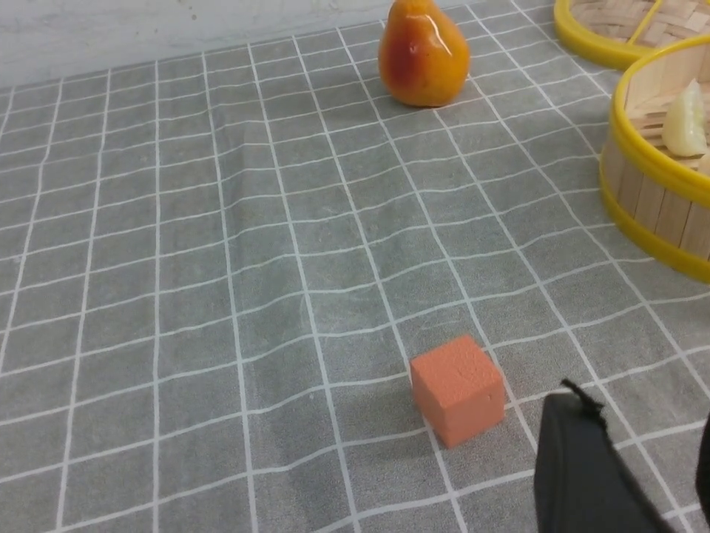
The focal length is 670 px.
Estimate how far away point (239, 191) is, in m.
0.536
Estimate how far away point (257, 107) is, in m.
0.639
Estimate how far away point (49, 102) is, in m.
0.699
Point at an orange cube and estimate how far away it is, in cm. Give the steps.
Location: (459, 388)
Edge pixels: (437, 346), (481, 433)
Span in the image = sqrt((481 - 437)**2 + (433 - 346)**2) = 97 px
Real span ~ 5.0 cm
Depth = focal length * real span / span in the image = 670 * 5.0 / 97 = 34.5 cm
